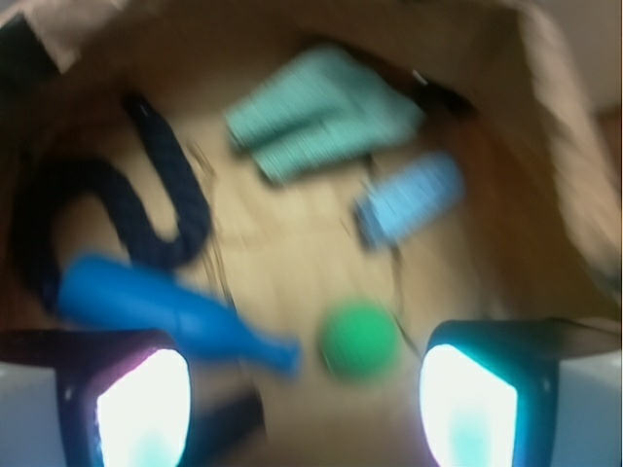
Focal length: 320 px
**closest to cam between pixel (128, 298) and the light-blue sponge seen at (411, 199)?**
Pixel (128, 298).

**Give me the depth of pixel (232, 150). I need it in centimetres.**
Roughly 18 centimetres.

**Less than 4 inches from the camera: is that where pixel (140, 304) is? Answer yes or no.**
No.

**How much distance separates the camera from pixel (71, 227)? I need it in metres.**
Roughly 0.16 metres.

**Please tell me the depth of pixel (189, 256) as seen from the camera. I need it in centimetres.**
Roughly 17 centimetres.

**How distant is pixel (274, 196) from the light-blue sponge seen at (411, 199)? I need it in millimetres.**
Roughly 78 millimetres.

